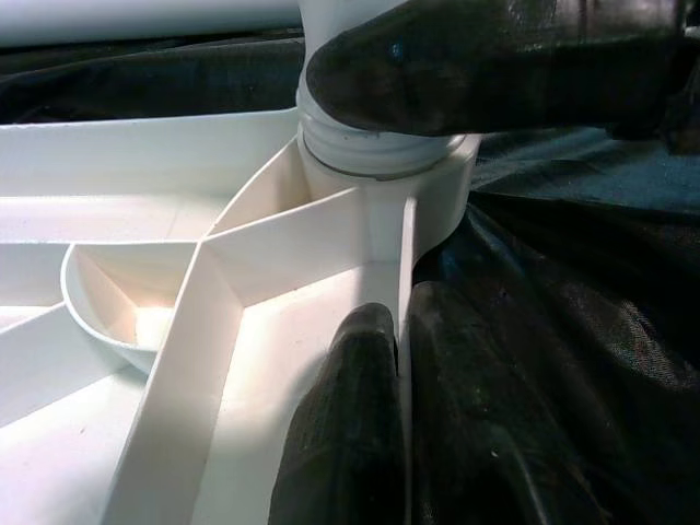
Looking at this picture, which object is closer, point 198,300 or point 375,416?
point 375,416

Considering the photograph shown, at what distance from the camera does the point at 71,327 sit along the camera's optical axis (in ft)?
0.399

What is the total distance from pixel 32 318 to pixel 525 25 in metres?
0.134

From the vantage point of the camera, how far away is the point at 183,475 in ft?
0.334

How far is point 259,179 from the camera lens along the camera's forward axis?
140mm

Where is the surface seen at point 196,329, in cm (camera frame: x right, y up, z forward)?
(-4.2, -1.8, 11.7)

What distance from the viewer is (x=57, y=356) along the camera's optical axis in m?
0.125

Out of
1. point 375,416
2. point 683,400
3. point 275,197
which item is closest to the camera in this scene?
point 375,416

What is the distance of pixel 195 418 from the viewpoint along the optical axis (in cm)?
11.0

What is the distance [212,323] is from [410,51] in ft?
0.286

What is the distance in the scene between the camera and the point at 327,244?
13.5 centimetres

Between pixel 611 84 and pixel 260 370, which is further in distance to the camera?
pixel 260 370

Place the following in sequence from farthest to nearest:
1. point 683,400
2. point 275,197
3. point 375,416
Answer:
point 275,197, point 683,400, point 375,416

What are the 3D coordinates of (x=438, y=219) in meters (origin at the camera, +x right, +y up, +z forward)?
(0.026, 0.013, 0.136)

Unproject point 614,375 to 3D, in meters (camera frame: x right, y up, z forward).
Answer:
(0.061, -0.027, 0.104)

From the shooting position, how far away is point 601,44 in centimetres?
7.3

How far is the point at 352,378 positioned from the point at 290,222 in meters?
0.070

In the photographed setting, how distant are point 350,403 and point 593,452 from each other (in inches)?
2.56

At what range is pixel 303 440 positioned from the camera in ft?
0.210

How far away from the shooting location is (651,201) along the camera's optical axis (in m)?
0.134

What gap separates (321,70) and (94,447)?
117 millimetres

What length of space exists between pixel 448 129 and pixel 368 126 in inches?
0.83

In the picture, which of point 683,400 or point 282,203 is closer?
point 683,400
